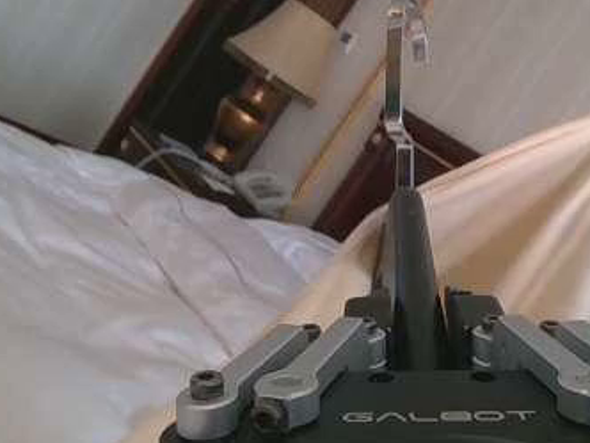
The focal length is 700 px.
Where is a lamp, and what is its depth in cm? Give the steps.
Position in the image: (288, 50)
Edge pixels: (215, 119), (327, 23)
Apparent span = sqrt((327 - 215)^2 + (119 - 23)^2) = 148 px
True span: about 59.6 cm
Depth = focal length * true span / apparent span = 700 * 59.6 / 148 = 281.9 cm
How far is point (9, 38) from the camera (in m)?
3.384
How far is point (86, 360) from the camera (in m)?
0.907
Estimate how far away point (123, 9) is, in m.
3.665
